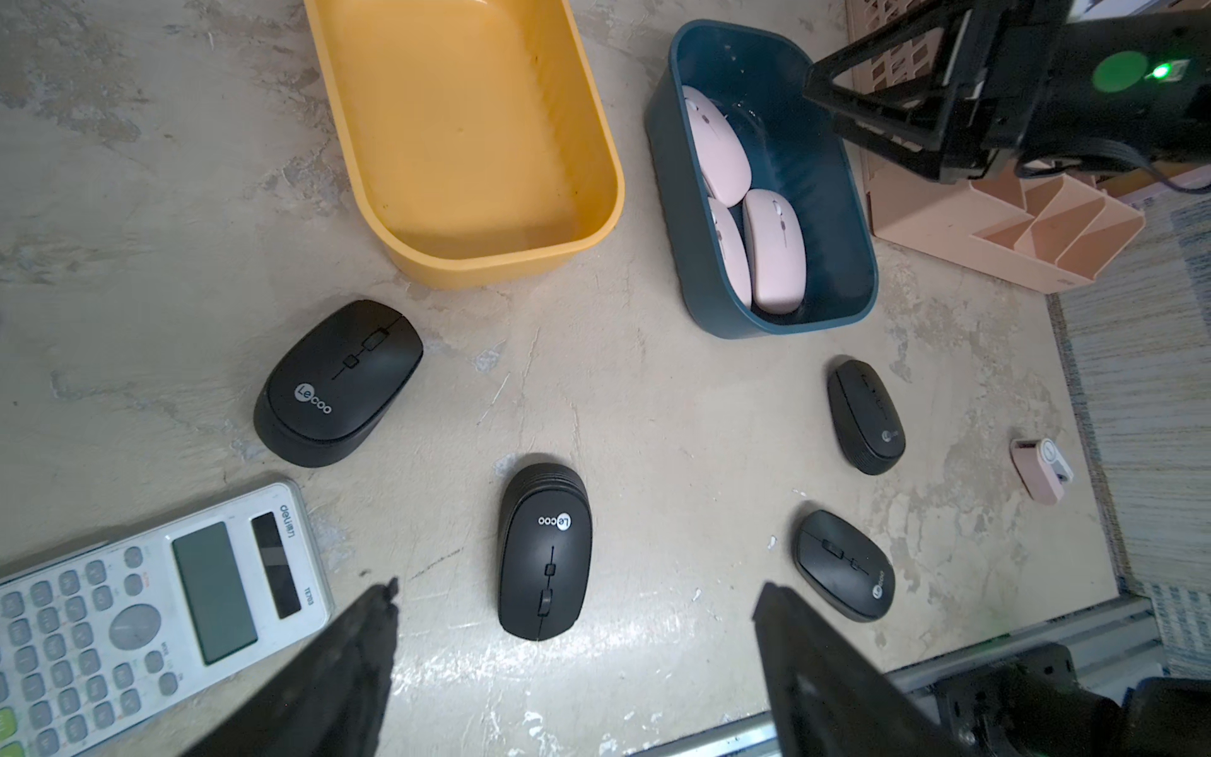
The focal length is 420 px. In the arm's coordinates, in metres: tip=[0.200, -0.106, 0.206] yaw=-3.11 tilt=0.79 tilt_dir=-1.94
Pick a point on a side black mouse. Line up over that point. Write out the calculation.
Side black mouse: pixel (842, 563)
Where the gripper would land: (479, 526)
Error right in the image ≈ 0.279 m
Error up in the image ≈ -0.035 m
Image right, in the arm's axes = (cos(yaw), sin(yaw)) = (cos(-3.11), sin(-3.11)) = (-1.000, -0.032)
Image up, in the arm's axes = (-sin(yaw), cos(yaw)) = (0.032, -1.000)
Move = error right × image right + error up × image up = 0.279 × (-1.000, -0.032) + (-0.035) × (0.032, -1.000) = (-0.280, 0.026) m
Goal = tip + move = (0.200, -0.106) + (-0.280, 0.026) = (-0.080, -0.080) m
Length of the move = √((-0.280)² + 0.026²) = 0.281 m
Lined up before the move (within 0.02 m)? 0.281 ≥ 0.02, so no
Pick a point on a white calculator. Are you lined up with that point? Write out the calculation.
White calculator: pixel (136, 621)
Where the gripper would land: (479, 526)
Error right in the image ≈ -0.155 m
Error up in the image ≈ -0.033 m
Image right, in the arm's axes = (cos(yaw), sin(yaw)) = (cos(-3.11), sin(-3.11)) = (-1.000, -0.032)
Image up, in the arm's axes = (-sin(yaw), cos(yaw)) = (0.032, -1.000)
Move = error right × image right + error up × image up = -0.155 × (-1.000, -0.032) + (-0.033) × (0.032, -1.000) = (0.154, 0.038) m
Goal = tip + move = (0.200, -0.106) + (0.154, 0.038) = (0.354, -0.068) m
Length of the move = √(0.154² + 0.038²) = 0.159 m
Lined up (within 0.02 m)? 0.159 ≥ 0.02, so no
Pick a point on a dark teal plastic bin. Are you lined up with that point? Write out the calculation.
Dark teal plastic bin: pixel (746, 67)
Where the gripper would land: (479, 526)
Error right in the image ≈ 0.201 m
Error up in the image ≈ 0.355 m
Image right, in the arm's axes = (cos(yaw), sin(yaw)) = (cos(-3.11), sin(-3.11)) = (-1.000, -0.032)
Image up, in the arm's axes = (-sin(yaw), cos(yaw)) = (0.032, -1.000)
Move = error right × image right + error up × image up = 0.201 × (-1.000, -0.032) + 0.355 × (0.032, -1.000) = (-0.190, -0.361) m
Goal = tip + move = (0.200, -0.106) + (-0.190, -0.361) = (0.010, -0.467) m
Length of the move = √((-0.190)² + (-0.361)²) = 0.408 m
Lined up (within 0.02 m)? 0.408 ≥ 0.02, so no
